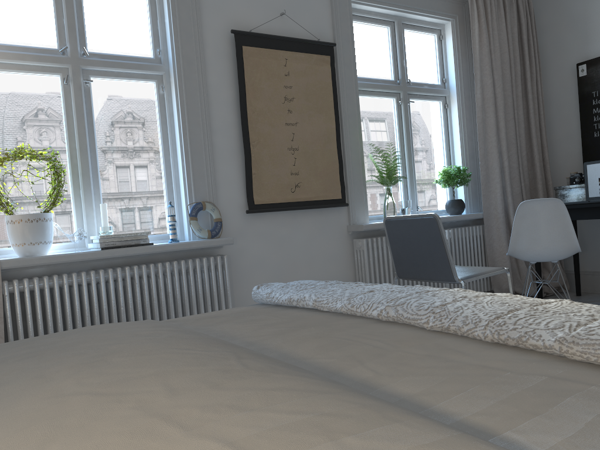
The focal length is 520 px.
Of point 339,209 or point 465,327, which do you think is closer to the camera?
point 465,327

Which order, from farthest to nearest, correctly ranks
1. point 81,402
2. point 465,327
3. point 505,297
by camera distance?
1. point 505,297
2. point 465,327
3. point 81,402

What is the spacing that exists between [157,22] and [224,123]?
70 cm

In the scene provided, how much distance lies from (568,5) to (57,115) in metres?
4.09

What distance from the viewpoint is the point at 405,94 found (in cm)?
410

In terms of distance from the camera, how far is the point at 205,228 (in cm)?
310

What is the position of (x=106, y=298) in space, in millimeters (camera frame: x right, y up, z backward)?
(-1035, -343, -2784)

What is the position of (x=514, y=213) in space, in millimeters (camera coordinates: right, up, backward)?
(1721, 169, -4176)

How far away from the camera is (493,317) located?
99cm

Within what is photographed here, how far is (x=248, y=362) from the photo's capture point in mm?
805

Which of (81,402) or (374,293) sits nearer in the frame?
(81,402)

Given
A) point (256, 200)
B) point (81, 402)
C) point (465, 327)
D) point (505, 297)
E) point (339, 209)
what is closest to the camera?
point (81, 402)

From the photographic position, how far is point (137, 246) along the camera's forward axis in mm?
2740

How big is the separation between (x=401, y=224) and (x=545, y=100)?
265 cm

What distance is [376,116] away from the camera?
4007 mm

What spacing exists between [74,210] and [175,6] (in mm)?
1317

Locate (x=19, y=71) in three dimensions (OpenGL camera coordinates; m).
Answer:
(-1.46, 0.85, -2.71)

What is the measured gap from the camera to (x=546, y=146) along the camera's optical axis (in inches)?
176

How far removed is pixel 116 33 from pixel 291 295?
7.24 ft

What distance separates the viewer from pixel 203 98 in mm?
3108

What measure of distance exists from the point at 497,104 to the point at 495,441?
4.04 metres

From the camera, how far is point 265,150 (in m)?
3.30

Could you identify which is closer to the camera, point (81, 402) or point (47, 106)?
point (81, 402)
